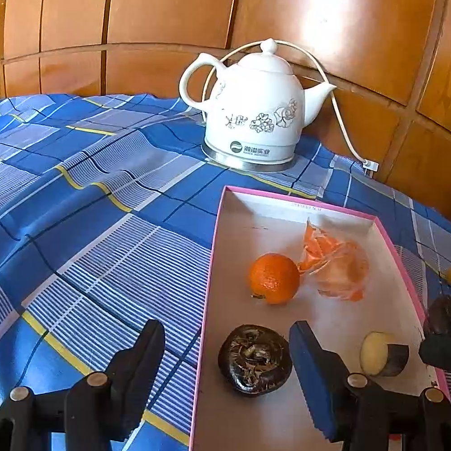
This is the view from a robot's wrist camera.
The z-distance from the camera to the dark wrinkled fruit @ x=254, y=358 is 156 mm.
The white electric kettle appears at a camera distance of 330 mm.
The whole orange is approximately 39 mm in width.
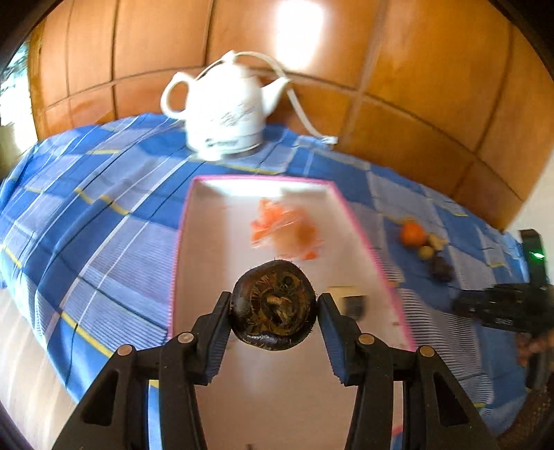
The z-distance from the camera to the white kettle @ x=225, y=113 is 287 mm.
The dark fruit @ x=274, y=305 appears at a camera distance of 103 mm.
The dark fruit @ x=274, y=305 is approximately 46 mm in width.
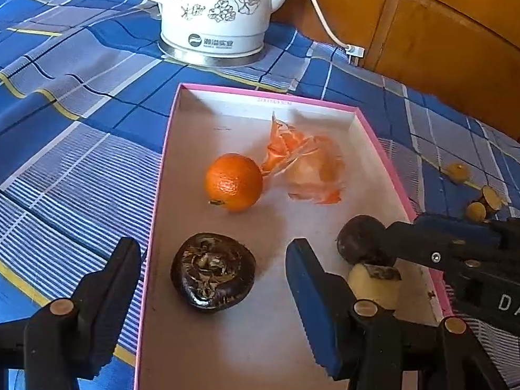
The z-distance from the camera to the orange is 207 mm.
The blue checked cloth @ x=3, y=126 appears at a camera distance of 243 mm.
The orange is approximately 39 mm in width.
